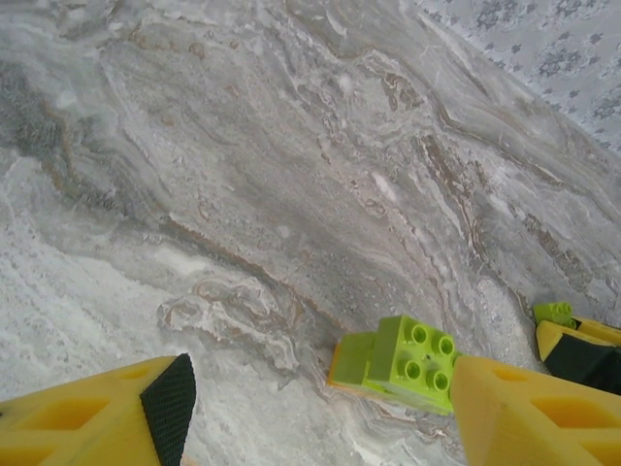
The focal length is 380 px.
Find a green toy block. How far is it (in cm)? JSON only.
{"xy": [557, 313], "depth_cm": 38.4}
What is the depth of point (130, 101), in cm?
27.9
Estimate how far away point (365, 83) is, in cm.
38.7
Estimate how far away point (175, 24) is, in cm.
31.2
